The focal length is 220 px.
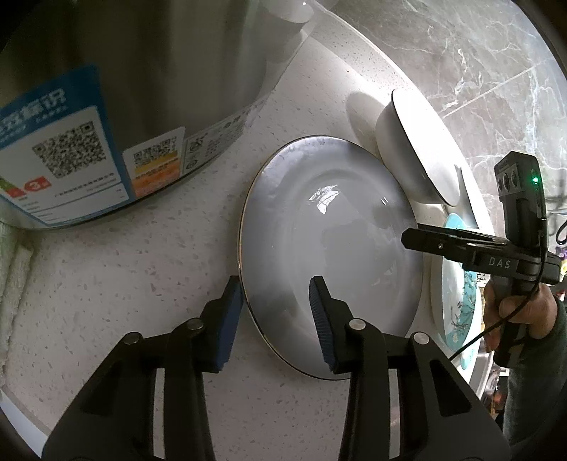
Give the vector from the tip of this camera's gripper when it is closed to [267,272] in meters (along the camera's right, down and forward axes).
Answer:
(-0.009, -0.009, 0.001)

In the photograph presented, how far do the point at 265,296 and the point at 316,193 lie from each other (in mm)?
83

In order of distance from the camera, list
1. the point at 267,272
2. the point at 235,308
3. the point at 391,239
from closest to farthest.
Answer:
the point at 235,308 → the point at 267,272 → the point at 391,239

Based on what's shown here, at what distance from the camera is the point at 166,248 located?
0.121m

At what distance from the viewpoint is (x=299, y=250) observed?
147 millimetres

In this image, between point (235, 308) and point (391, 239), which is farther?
point (391, 239)

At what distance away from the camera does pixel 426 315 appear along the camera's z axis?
238 millimetres

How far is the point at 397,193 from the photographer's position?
20.3 centimetres

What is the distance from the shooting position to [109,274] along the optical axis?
0.101 m

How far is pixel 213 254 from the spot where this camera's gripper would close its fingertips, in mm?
48

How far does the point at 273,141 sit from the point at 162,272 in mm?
137

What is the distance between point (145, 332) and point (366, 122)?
1.067 ft

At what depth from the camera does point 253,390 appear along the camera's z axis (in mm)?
126

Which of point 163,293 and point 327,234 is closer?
point 163,293

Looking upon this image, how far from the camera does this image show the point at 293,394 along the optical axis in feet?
0.450

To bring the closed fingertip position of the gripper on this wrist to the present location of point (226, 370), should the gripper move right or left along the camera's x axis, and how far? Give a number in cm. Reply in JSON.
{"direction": "left", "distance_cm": 3.7}

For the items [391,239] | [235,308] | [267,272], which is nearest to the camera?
[235,308]

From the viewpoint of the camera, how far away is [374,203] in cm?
19.0

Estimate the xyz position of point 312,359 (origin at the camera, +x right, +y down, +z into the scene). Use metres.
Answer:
(0.021, 0.090, 0.134)

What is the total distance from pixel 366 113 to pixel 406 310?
0.257 m

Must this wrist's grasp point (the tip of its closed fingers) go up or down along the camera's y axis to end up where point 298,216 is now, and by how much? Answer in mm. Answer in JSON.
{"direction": "up", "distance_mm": 44}

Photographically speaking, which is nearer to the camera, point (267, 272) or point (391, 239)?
point (267, 272)

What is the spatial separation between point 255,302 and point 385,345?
80 mm

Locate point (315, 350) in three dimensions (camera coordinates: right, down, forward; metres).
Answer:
(0.024, 0.086, 0.139)

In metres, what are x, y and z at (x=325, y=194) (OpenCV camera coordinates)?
(0.033, -0.027, 0.165)

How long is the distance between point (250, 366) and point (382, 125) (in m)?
0.273

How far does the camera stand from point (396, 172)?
8.70 inches
